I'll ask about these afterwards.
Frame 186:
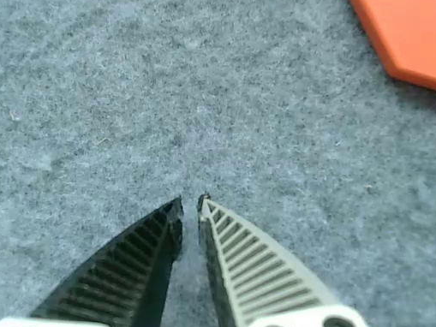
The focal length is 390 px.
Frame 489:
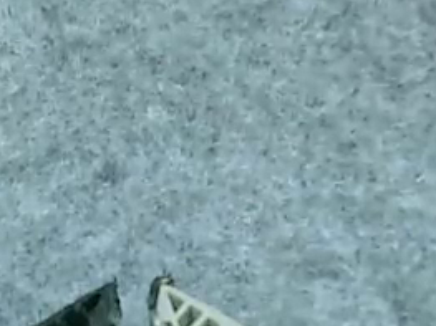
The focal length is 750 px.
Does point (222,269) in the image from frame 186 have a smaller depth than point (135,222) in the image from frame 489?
yes
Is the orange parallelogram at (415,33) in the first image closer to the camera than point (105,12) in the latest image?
yes
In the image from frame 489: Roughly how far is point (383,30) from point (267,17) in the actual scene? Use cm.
~2.0 cm
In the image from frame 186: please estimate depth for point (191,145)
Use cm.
~13.2 cm
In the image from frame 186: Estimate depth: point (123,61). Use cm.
~13.7 cm
